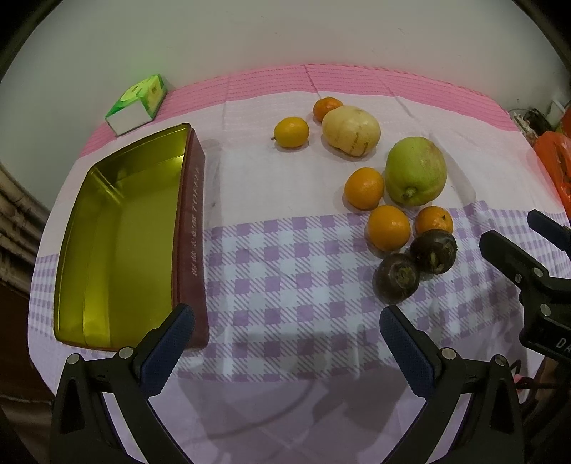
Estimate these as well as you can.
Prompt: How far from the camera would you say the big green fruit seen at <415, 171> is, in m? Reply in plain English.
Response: Close to 0.15 m.

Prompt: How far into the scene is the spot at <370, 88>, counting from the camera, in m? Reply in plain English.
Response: About 0.30 m from the camera.

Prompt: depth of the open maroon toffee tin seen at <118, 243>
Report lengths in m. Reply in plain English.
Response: It's roughly 0.20 m from the lens.

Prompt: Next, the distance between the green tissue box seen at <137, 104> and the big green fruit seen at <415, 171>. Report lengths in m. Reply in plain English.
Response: Around 0.43 m.

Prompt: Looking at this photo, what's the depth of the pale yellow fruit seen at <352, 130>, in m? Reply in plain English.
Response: About 0.19 m.

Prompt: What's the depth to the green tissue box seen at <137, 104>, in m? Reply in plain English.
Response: Estimated at 0.26 m.

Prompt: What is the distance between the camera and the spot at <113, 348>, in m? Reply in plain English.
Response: Maybe 0.15 m.

